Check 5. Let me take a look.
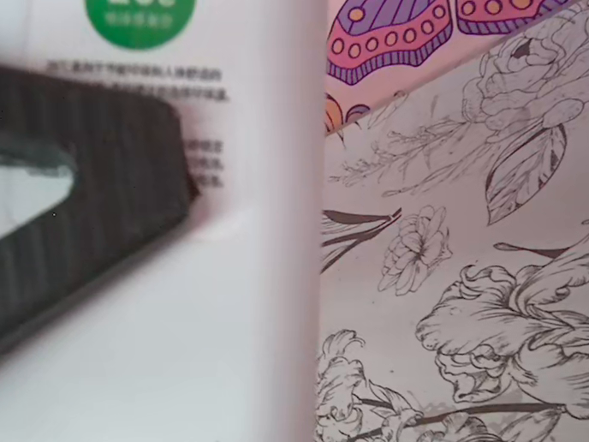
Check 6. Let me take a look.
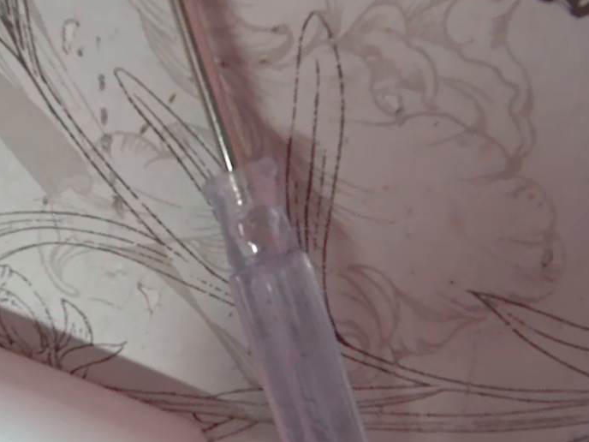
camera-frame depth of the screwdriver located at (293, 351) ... 12.6 cm
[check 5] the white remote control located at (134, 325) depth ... 6.7 cm
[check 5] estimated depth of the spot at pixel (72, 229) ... 6.3 cm
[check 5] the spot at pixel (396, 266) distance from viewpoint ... 40.9 cm
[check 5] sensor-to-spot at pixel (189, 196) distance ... 7.0 cm
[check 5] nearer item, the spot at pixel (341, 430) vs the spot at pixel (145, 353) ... The spot at pixel (145, 353)
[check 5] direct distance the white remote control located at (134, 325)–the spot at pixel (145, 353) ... 0.3 cm
